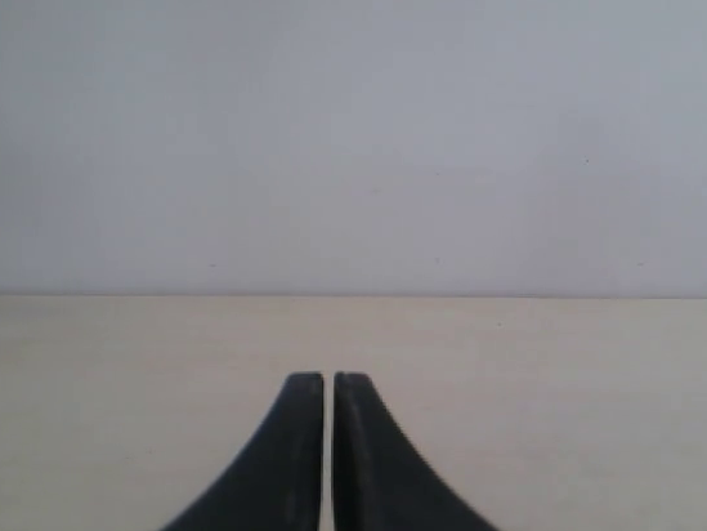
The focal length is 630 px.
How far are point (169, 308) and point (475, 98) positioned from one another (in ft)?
1.260

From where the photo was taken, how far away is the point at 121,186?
64.0cm

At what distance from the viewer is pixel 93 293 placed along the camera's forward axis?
2.264 ft

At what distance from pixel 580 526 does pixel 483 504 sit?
60mm

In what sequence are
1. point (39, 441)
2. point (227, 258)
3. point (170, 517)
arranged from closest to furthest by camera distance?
point (170, 517)
point (39, 441)
point (227, 258)

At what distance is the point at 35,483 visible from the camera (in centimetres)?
42.2

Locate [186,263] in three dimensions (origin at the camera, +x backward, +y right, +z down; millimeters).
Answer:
(-688, -184, -2)

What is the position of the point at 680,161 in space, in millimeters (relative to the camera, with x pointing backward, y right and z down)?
(-705, 353, -113)

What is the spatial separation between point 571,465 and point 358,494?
0.445 meters

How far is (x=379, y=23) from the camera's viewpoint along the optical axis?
0.598 meters

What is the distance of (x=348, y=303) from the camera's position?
2.319 ft

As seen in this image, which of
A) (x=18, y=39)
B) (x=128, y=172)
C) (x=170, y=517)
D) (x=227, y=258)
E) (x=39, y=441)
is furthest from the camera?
(x=227, y=258)

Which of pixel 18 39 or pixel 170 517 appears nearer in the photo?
pixel 170 517

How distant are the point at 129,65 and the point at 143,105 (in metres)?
0.038

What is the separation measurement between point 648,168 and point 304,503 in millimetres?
720

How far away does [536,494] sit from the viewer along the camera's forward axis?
44.6 cm

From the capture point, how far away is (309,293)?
0.723 meters

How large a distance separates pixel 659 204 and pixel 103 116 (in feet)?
1.972

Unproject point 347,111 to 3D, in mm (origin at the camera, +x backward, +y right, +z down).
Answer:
(-633, -7, -155)

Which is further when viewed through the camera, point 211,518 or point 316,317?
point 316,317

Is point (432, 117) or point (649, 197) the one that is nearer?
point (432, 117)

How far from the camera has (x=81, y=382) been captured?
0.533 meters

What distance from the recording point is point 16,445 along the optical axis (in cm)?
45.5
